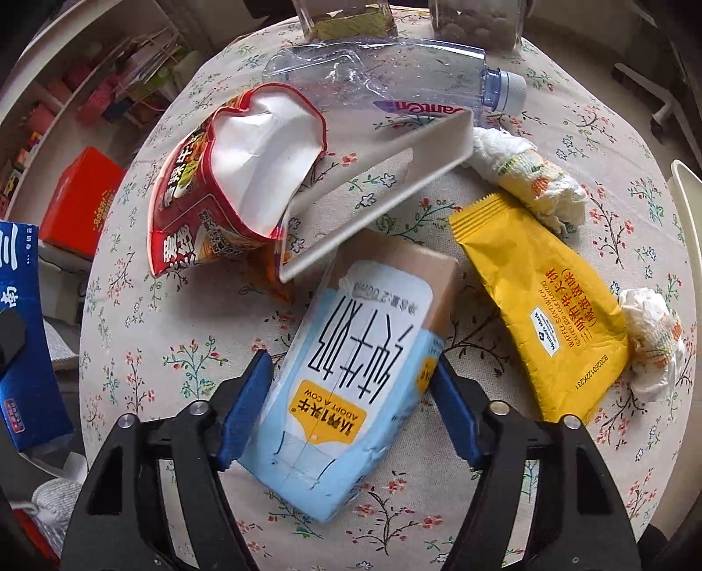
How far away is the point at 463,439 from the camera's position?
2.75 inches

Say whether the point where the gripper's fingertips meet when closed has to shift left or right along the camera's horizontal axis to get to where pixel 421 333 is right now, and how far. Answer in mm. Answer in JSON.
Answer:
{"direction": "right", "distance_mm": 23}

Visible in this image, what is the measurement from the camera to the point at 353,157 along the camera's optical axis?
15.6cm

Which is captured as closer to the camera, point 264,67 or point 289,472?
point 289,472

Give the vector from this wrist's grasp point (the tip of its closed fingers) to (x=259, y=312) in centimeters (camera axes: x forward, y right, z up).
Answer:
(1.5, -5.2, 2.2)

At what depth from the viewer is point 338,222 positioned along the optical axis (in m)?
0.147

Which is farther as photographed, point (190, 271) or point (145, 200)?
point (145, 200)

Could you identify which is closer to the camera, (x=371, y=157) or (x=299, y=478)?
(x=299, y=478)

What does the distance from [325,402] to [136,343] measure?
0.176m

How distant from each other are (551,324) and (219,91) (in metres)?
0.363

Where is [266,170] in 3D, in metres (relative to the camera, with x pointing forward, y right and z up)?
(0.109, -0.038, 0.052)

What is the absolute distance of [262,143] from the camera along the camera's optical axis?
0.101m

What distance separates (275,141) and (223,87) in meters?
0.231

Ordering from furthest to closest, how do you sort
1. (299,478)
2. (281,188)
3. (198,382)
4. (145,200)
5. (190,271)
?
(145,200) > (190,271) > (198,382) > (281,188) > (299,478)

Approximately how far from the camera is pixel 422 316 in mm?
92

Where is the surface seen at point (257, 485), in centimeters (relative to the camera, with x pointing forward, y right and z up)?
(11.9, -5.4, -11.4)

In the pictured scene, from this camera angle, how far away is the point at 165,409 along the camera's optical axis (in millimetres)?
142

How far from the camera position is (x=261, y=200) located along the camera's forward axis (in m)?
0.111

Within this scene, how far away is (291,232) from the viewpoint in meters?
0.153

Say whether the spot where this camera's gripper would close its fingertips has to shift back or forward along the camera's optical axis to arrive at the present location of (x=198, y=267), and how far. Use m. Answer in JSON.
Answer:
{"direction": "forward", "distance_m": 0.032}

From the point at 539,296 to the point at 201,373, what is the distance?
0.190 metres

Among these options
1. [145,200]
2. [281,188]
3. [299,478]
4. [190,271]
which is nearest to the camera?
[299,478]

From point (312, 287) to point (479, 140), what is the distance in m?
0.119

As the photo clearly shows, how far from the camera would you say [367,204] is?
14.5cm

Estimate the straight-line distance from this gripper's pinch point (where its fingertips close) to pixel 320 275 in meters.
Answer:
0.048

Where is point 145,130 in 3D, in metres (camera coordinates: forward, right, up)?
(0.781, -0.907, 0.691)
